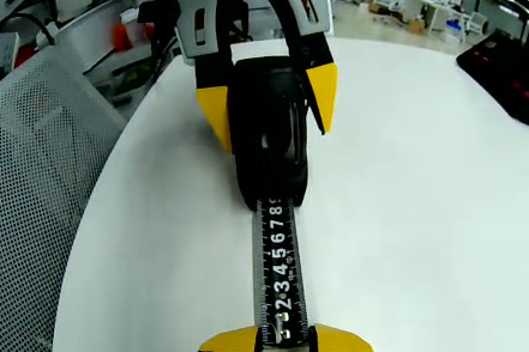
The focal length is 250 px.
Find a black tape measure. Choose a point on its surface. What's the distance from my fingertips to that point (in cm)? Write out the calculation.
Where the fingertips would meet: pixel (293, 316), depth ~ 12.5 cm
Black tape measure: pixel (284, 327), depth ~ 11.3 cm
Forward = object depth - fingertip depth = 11.3 - 12.5 = -1.2 cm
Right of the fingertips ~ -0.4 cm
Down from the fingertips ~ 0.0 cm
Total distance = sqrt(forward**2 + right**2 + down**2) = sqrt((-1.2)**2 + (-0.4)**2 + 0.0**2) = 1.3 cm
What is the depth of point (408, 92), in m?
0.289
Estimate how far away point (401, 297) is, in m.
0.128
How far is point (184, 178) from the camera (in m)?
0.198
